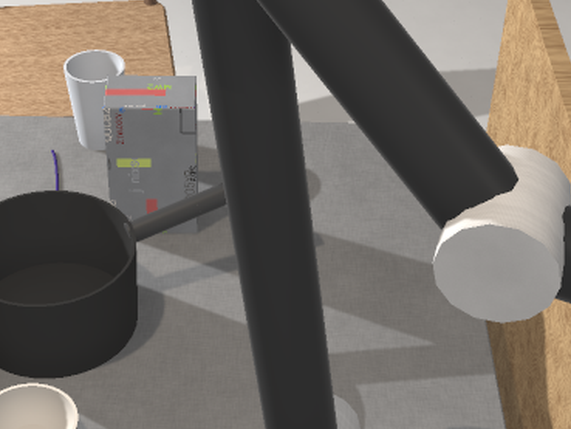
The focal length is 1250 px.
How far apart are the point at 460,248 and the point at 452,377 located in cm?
51.0

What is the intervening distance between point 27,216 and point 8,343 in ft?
0.510

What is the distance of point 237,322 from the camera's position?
4.054 ft

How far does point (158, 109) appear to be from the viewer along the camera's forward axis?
1.239 meters

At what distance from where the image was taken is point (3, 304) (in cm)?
111.0

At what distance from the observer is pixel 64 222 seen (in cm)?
125.9

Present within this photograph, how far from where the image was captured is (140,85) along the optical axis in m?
1.269

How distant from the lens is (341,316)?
124.8 centimetres

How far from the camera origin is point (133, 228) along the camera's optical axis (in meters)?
1.199

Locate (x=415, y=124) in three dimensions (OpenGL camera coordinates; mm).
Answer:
(72, 50, -696)

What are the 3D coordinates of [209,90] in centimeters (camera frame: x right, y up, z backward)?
(-4.7, 7.6, -76.9)

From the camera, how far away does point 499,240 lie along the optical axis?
2.263 feet

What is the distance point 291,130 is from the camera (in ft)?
2.564

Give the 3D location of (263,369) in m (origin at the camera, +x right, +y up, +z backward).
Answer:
(-0.016, -0.112, -0.898)
